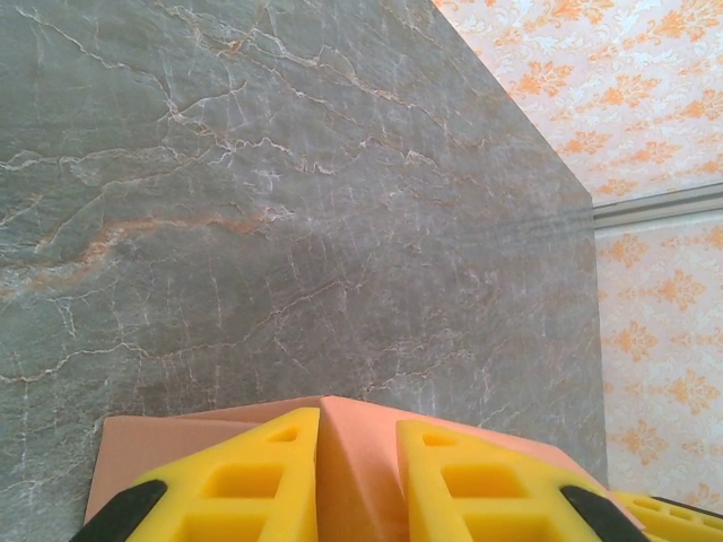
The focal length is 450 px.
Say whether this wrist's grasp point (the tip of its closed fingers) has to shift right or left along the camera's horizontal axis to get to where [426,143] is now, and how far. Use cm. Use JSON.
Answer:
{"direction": "right", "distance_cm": 5.2}

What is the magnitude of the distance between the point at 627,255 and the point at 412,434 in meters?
0.74

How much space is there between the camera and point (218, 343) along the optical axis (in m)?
0.19

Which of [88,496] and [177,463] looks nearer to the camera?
[177,463]

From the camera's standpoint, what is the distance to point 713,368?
576 millimetres

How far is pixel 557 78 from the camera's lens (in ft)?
1.49

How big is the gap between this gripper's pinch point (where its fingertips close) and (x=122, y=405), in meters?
0.11

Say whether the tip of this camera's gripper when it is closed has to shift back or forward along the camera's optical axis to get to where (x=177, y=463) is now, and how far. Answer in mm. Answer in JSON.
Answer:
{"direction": "back", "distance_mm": 23}

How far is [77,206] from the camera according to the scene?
0.16 metres

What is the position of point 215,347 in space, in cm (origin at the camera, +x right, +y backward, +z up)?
(-6.0, -19.0, -3.2)

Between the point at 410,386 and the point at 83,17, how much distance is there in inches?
9.87

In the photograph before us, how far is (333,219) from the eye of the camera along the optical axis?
0.25m

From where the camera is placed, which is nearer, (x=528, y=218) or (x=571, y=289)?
(x=528, y=218)

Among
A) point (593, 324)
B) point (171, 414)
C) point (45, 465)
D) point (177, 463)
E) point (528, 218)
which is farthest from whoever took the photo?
point (593, 324)

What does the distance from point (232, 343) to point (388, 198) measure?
14.7 centimetres

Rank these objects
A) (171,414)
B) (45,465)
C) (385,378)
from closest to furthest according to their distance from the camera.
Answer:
(45,465)
(171,414)
(385,378)

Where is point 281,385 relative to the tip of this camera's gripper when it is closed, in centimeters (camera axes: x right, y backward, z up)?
(-3.7, -11.9, -2.0)

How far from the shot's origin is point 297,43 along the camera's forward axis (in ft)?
0.81

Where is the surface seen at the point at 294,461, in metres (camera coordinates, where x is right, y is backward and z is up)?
(-0.010, -0.070, -0.030)

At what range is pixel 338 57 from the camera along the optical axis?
27.2cm

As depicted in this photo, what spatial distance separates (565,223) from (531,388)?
0.811 feet

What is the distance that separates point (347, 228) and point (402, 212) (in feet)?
0.19

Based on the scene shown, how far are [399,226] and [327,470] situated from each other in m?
0.23

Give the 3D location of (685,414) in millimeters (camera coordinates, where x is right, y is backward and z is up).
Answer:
(434, -581, -189)

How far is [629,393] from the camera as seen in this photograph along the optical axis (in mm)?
632

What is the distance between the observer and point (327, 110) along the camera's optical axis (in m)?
0.26

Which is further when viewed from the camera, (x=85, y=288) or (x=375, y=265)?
(x=375, y=265)
